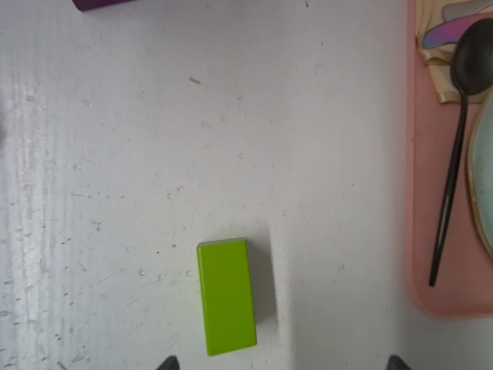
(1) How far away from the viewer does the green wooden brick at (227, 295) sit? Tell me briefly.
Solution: The camera sees the green wooden brick at (227, 295) at a depth of 16 centimeters.
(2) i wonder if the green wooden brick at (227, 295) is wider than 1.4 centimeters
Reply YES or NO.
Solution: YES
